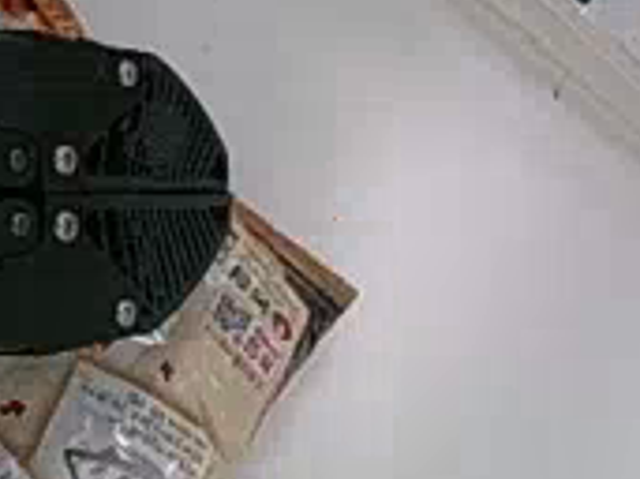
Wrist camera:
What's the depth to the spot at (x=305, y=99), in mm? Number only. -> 318
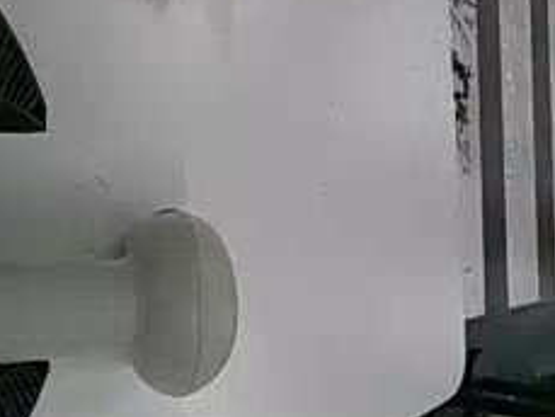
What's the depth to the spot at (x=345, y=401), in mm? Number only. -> 353
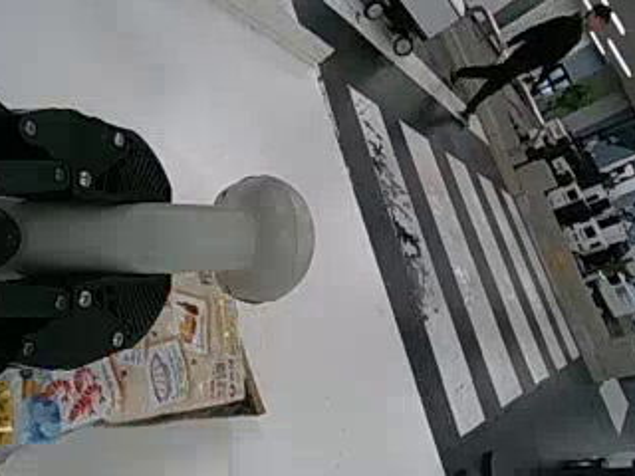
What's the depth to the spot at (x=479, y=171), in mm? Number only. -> 5108
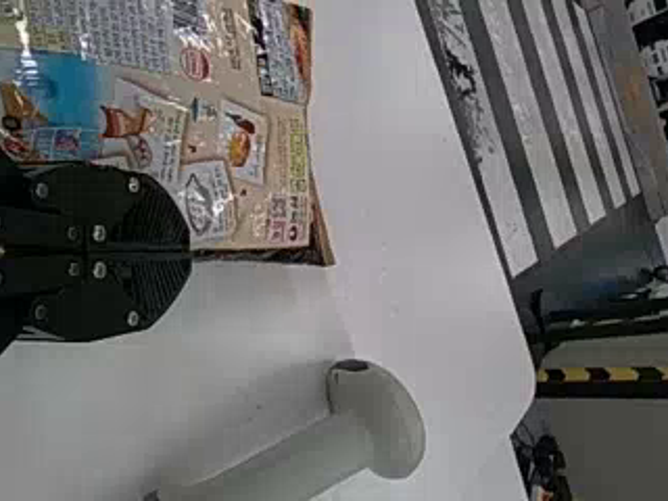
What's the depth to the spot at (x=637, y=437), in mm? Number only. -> 1926
